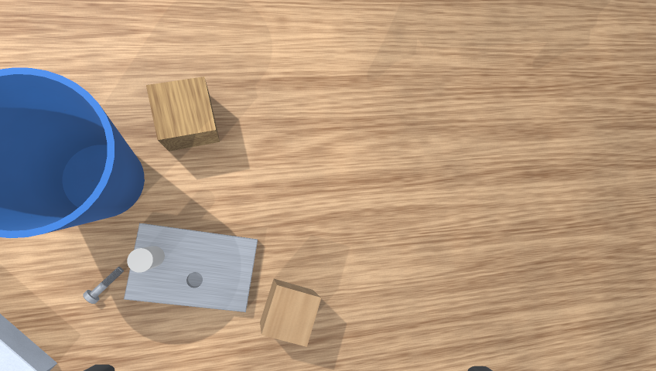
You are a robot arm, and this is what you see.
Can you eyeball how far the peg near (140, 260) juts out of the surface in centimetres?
3.2 centimetres
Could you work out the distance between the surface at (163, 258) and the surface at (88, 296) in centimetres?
4.9 centimetres
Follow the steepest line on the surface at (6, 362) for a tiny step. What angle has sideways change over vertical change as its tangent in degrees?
90°
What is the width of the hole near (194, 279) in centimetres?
1.0 centimetres
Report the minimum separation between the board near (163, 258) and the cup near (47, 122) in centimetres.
1.2 centimetres
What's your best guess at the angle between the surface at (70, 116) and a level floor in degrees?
83°
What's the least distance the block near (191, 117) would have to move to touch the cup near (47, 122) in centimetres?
1.6 centimetres
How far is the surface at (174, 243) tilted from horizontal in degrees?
0°
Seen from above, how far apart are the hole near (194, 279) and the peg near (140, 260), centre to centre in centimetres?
3.0 centimetres
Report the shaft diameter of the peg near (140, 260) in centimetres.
1.4 centimetres
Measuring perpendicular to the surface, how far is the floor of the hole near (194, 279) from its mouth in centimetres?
0.7 centimetres
